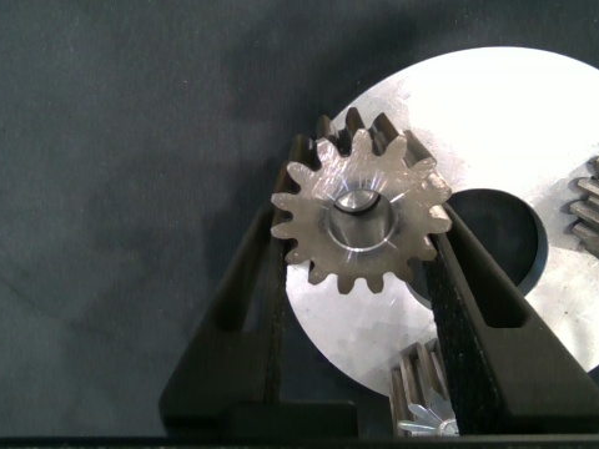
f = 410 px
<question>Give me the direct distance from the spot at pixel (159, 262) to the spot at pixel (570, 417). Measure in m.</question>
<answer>about 0.143 metres</answer>
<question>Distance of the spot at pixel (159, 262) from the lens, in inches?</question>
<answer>about 6.5 inches</answer>
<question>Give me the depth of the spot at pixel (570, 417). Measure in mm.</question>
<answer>about 60 millimetres</answer>
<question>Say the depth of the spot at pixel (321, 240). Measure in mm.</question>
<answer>about 96 millimetres</answer>
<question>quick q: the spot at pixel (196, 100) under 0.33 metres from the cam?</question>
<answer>yes</answer>
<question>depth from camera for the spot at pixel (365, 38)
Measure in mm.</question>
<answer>about 127 millimetres</answer>
